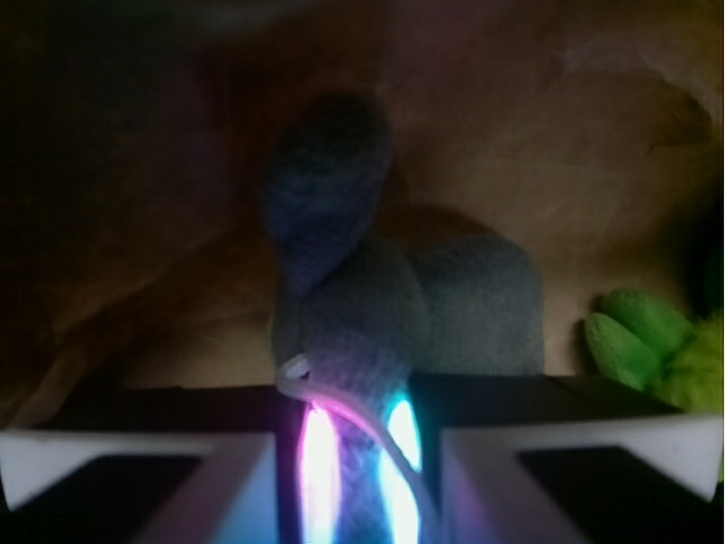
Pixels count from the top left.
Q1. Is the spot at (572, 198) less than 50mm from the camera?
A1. no

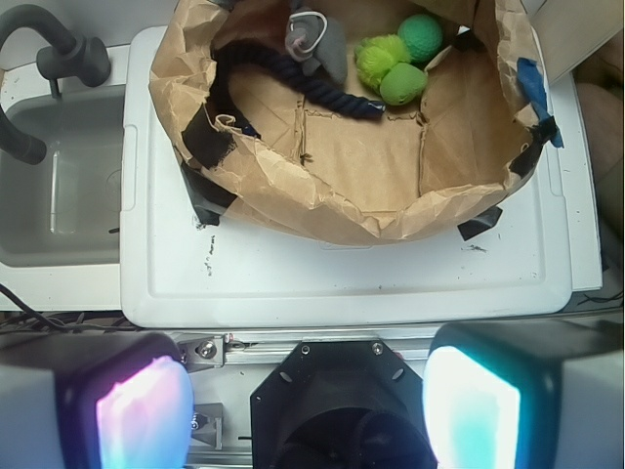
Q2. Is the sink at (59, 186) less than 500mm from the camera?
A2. yes

